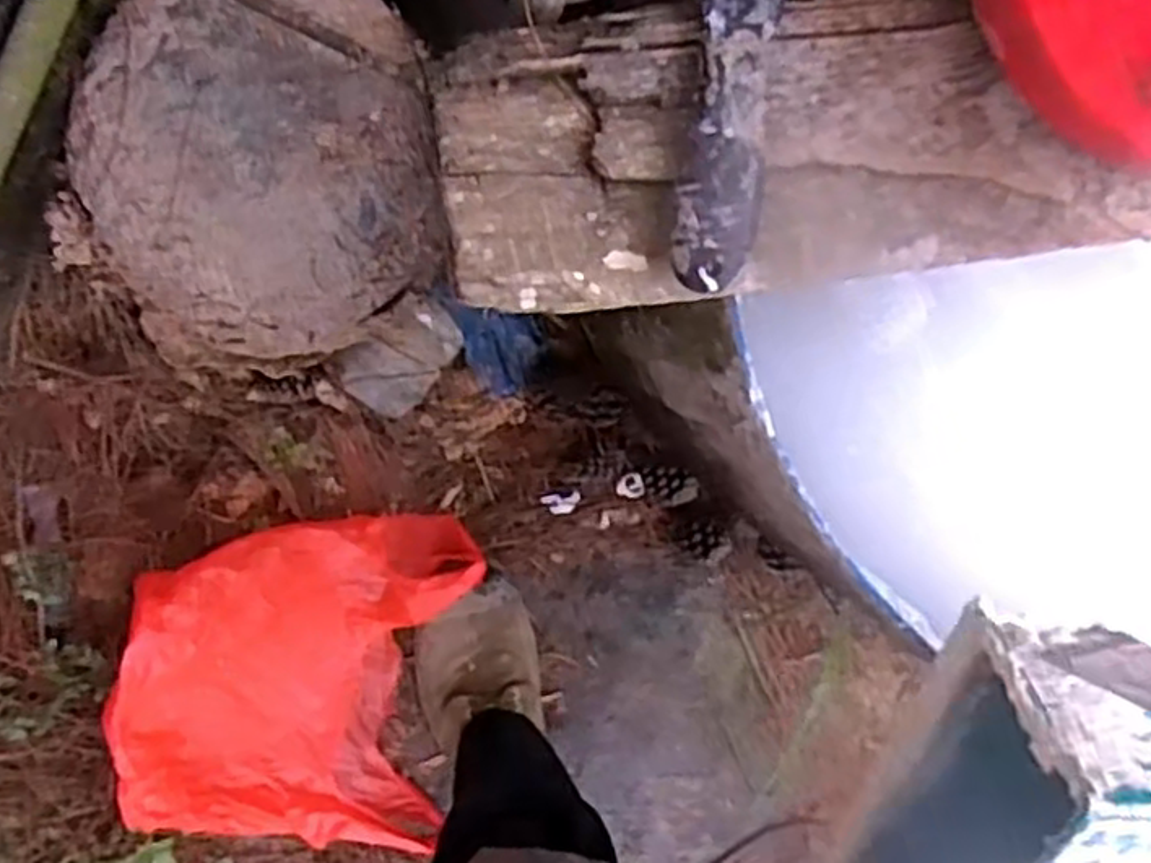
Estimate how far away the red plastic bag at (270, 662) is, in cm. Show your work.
Edge pixels: (135, 581), (481, 581)
True size: about 27.4 cm
Apparent size = 481 - 135 = 346 px
Focal length: about 1050 px
Distance = focal length * true size / apparent size = 1050 * 27.4 / 346 = 83.2 cm
